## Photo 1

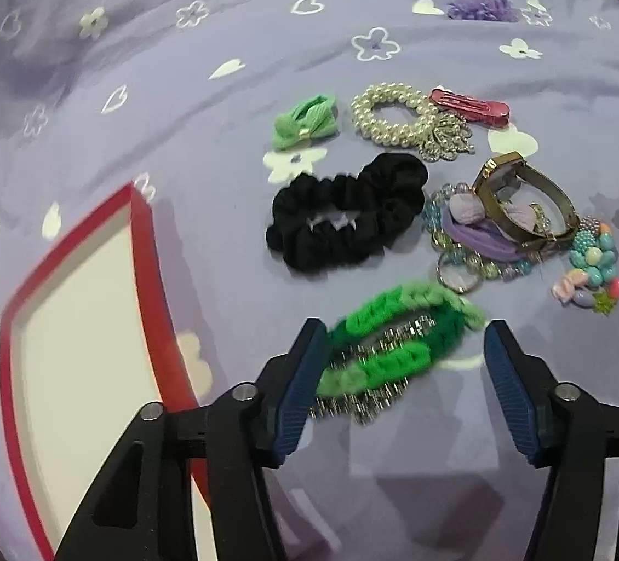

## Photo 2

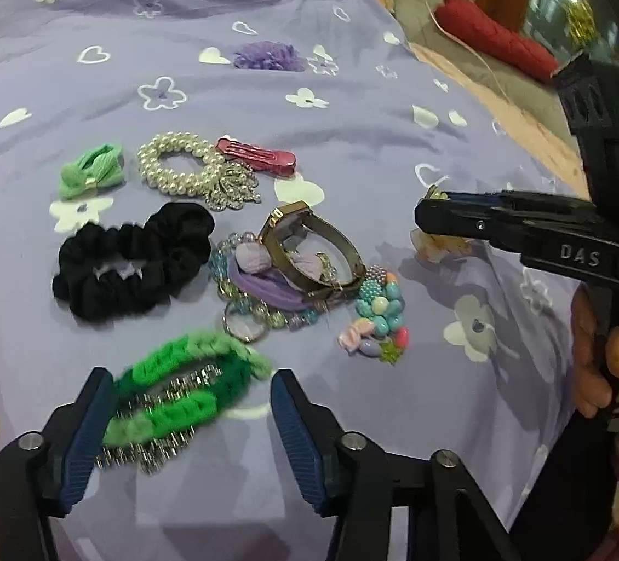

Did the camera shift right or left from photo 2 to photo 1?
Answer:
left
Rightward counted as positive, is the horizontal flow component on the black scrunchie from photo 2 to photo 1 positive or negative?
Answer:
positive
